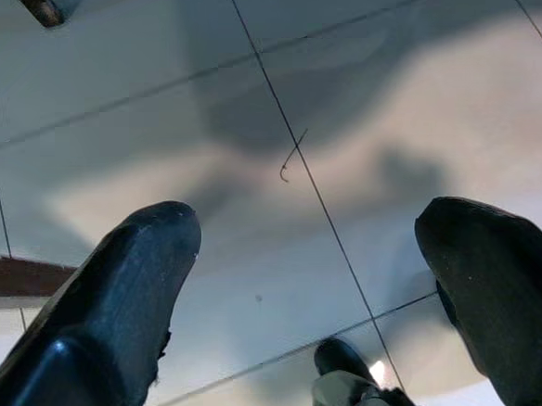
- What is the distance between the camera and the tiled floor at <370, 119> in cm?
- 78.3 cm
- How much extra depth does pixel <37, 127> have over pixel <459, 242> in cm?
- 74.8 cm
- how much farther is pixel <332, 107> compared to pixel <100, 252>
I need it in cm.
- 72.0 cm
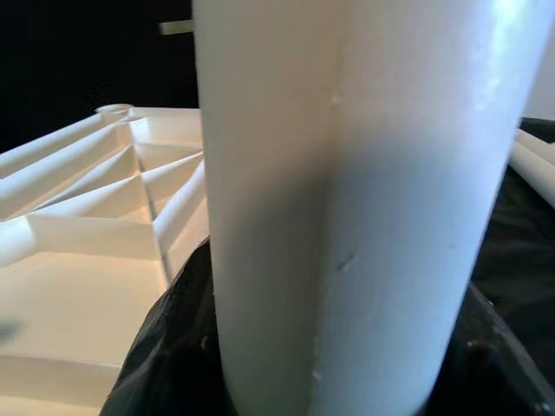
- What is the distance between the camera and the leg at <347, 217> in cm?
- 5.0 cm
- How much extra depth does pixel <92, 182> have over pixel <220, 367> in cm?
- 26.8 cm
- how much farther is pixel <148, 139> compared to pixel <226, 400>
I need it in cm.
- 39.2 cm
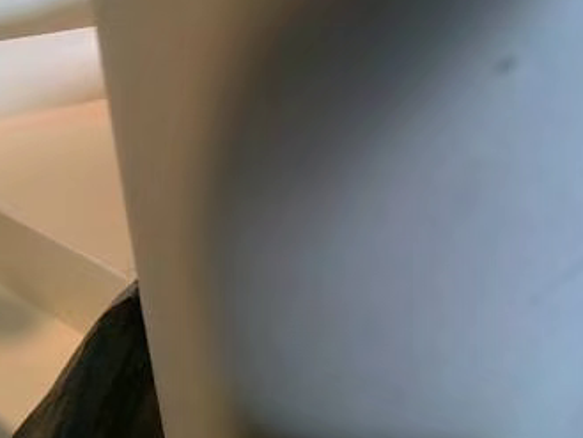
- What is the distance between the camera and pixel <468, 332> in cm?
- 5.1 cm
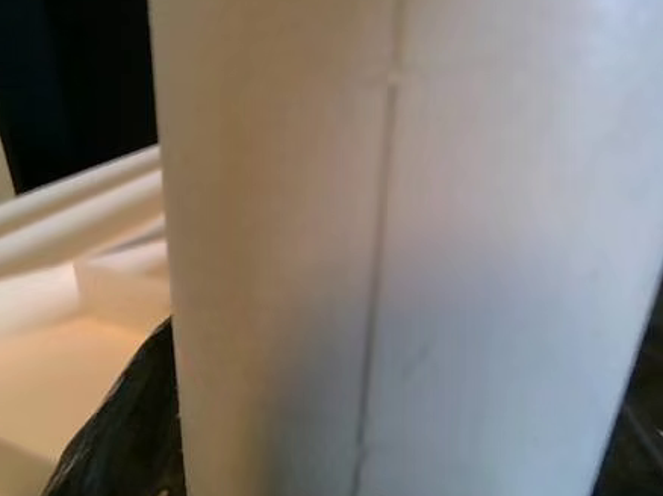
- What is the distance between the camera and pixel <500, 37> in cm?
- 4.3 cm
